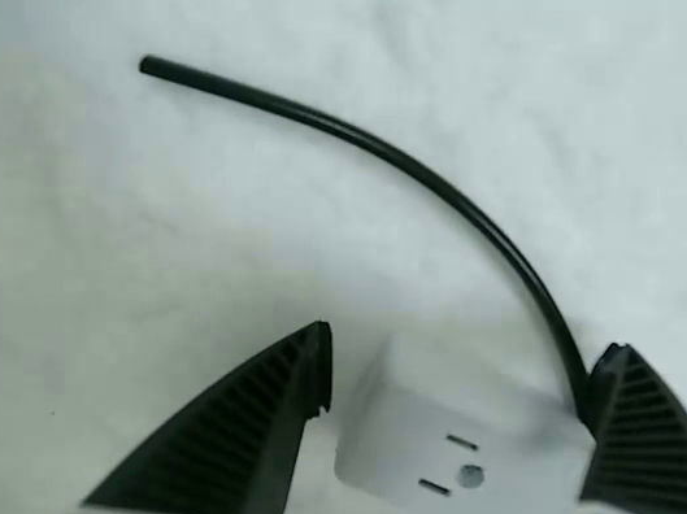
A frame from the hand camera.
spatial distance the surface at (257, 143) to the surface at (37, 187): 5.1 centimetres
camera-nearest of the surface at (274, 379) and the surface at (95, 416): the surface at (274, 379)
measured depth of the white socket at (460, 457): 12.0 centimetres
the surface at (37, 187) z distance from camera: 13.2 centimetres
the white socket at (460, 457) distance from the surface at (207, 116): 8.8 centimetres
